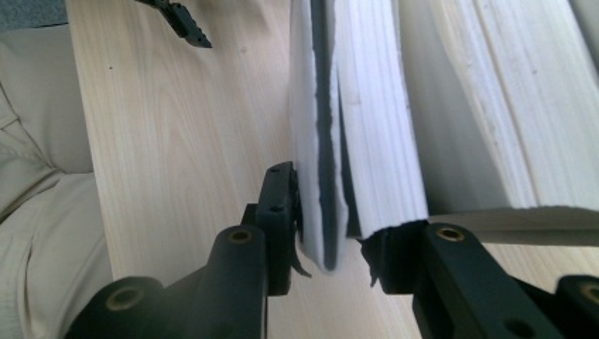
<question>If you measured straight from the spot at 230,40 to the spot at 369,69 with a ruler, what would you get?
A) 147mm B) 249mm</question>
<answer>B</answer>
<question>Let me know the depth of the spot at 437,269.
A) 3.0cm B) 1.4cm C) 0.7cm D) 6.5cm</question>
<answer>D</answer>
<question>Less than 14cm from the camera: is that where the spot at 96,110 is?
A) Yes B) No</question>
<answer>B</answer>
